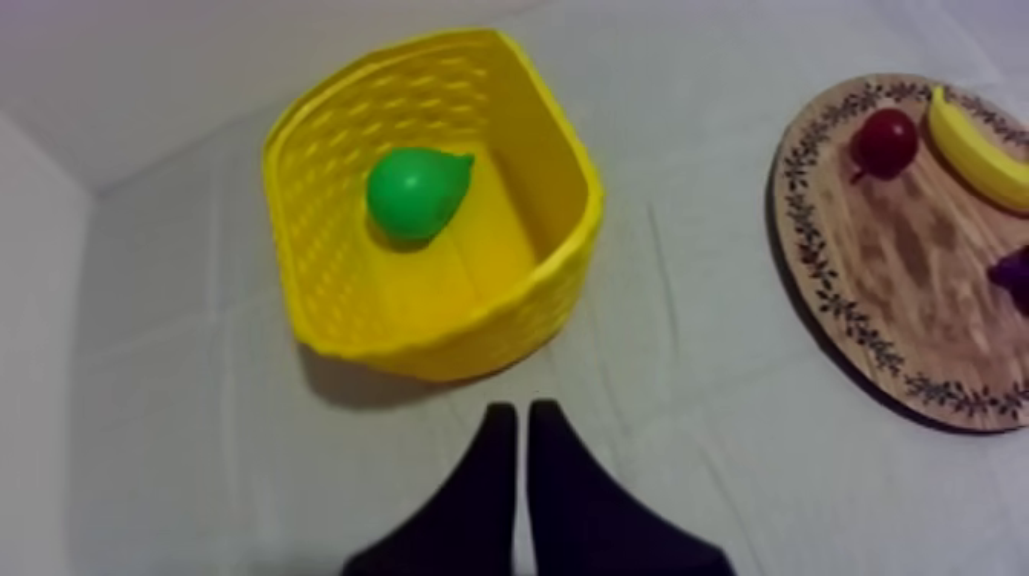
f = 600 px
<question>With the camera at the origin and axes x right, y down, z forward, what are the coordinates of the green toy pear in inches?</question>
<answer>(-2.8, -3.0, 16.9)</answer>
